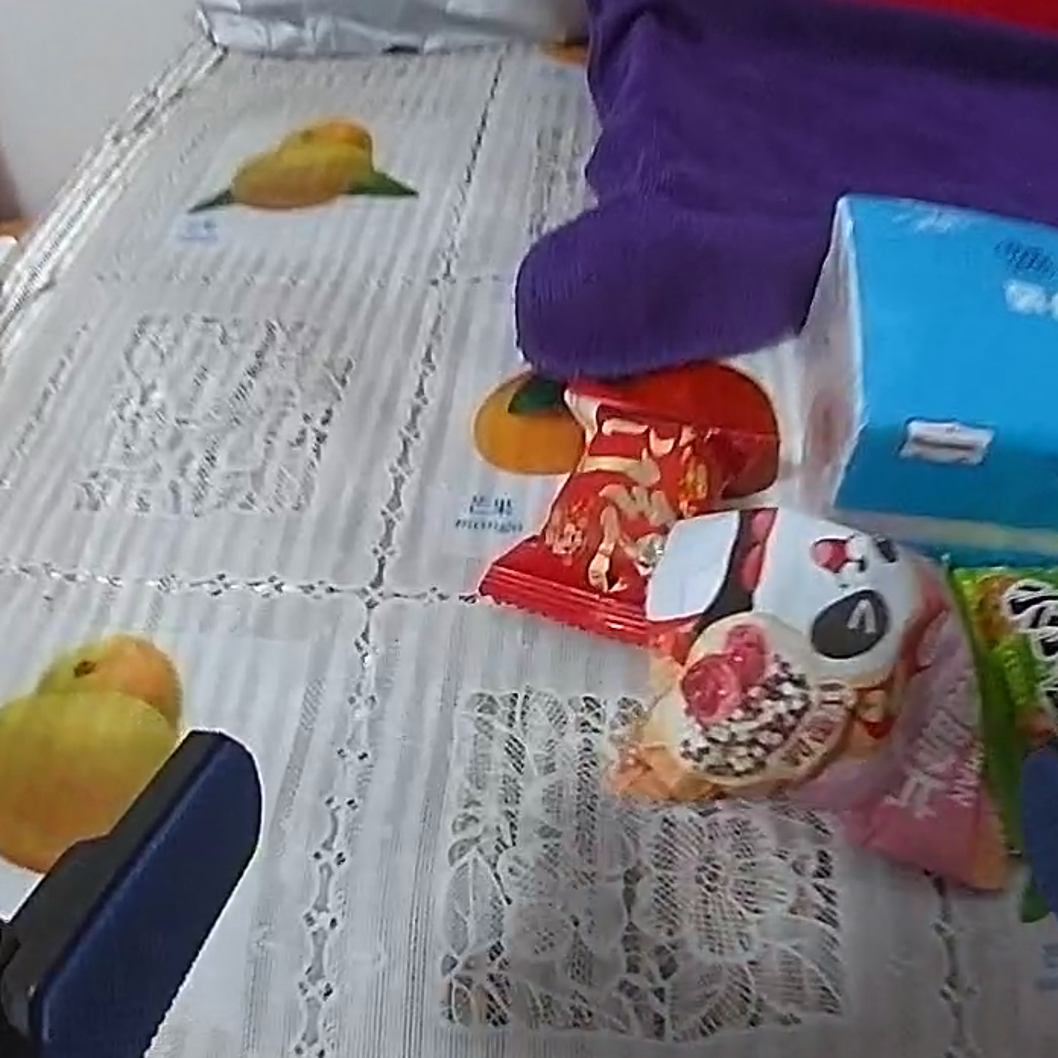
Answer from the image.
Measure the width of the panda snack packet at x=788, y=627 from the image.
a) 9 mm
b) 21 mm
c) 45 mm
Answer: c
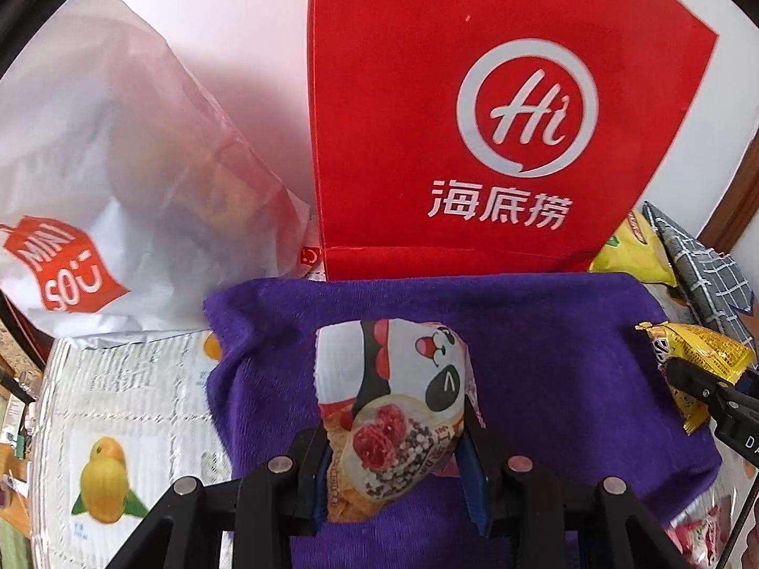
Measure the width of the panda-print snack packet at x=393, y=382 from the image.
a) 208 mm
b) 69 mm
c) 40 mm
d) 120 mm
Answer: c
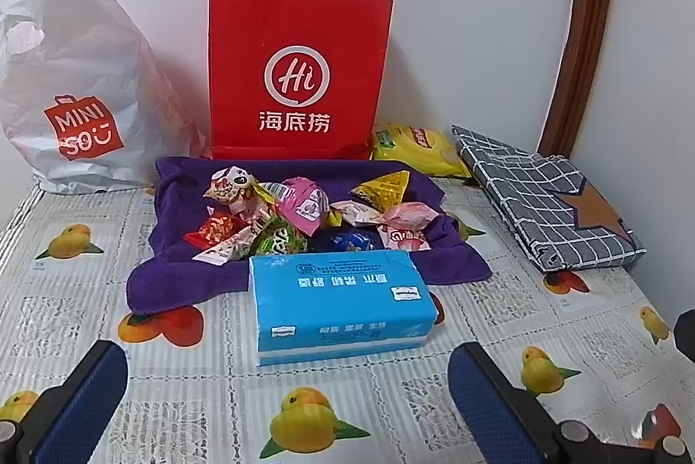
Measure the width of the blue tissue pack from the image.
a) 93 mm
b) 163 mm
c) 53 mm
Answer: a
